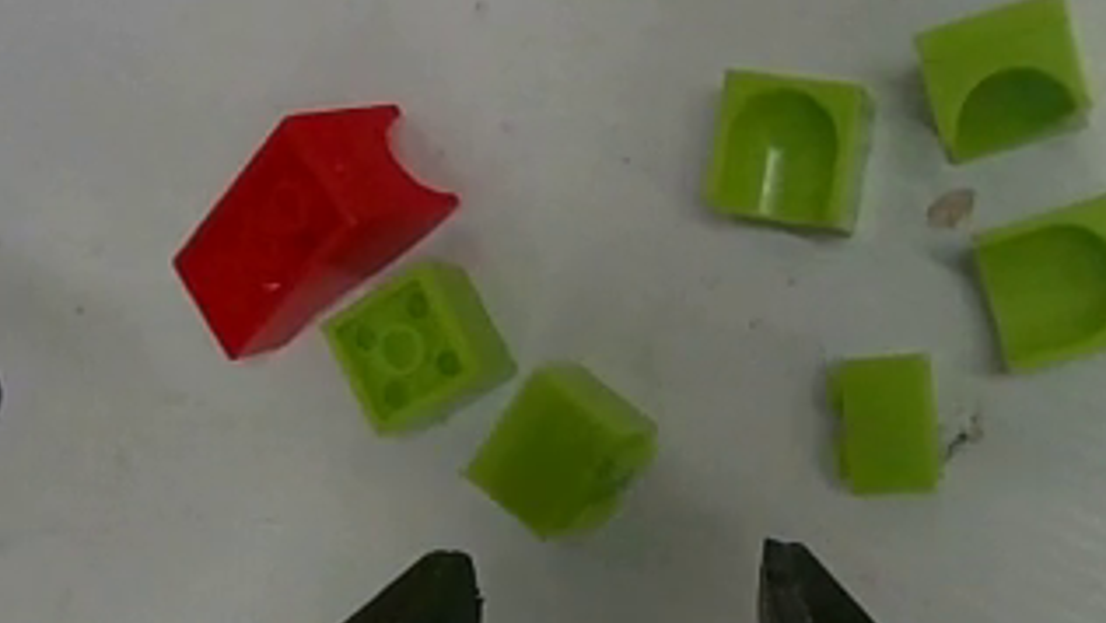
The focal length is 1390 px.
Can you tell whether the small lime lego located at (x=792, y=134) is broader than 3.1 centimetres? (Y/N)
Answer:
N
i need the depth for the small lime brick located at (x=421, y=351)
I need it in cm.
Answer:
16.8
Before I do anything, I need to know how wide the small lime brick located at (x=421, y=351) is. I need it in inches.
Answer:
0.7
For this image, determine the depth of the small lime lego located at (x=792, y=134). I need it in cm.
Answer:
15.6
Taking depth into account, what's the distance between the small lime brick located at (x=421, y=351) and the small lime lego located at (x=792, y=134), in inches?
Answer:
2.0
